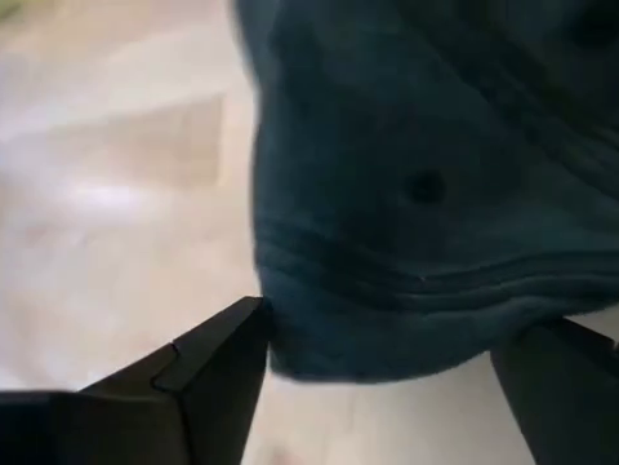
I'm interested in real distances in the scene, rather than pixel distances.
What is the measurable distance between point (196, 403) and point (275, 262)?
5.5cm

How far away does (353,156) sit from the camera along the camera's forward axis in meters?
0.116

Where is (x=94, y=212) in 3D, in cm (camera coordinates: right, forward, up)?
(-15.9, 32.3, 1.5)

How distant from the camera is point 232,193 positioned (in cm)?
22.4

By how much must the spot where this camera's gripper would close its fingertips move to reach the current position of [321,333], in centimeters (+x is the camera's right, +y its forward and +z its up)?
(-1.5, 0.1, -0.7)

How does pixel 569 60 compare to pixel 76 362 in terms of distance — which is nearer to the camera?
pixel 569 60

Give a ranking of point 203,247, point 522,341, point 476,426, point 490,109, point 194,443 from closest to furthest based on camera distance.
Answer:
1. point 194,443
2. point 522,341
3. point 490,109
4. point 476,426
5. point 203,247

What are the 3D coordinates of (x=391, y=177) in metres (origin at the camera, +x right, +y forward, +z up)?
(0.022, 0.112, 0.015)

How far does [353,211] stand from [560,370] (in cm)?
6.1

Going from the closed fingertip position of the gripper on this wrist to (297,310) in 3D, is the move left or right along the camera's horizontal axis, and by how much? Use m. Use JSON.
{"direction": "left", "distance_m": 0.021}

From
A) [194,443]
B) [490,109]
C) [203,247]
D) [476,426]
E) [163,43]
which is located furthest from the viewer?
[163,43]

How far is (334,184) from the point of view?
0.383 ft

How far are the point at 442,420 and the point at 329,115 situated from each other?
10.9cm

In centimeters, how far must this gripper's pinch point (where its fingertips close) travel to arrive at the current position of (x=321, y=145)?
4.8

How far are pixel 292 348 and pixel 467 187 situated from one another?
0.202 ft

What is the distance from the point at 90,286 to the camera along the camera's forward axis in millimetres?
317

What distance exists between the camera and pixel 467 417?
0.137 metres

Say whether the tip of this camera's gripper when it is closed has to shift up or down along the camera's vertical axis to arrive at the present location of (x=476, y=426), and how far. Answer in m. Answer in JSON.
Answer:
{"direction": "down", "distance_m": 0.046}

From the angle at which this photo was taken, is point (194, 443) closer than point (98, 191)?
Yes

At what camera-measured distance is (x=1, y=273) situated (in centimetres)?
44.4

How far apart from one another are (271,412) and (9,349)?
34.2 centimetres

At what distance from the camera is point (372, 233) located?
11.1cm

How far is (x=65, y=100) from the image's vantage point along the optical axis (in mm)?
379

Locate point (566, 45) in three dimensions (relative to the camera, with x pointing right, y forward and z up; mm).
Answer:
(68, 106, 49)

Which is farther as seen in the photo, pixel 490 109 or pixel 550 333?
pixel 490 109

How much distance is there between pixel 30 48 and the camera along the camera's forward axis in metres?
0.451

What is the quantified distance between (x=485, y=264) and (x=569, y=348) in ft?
0.100
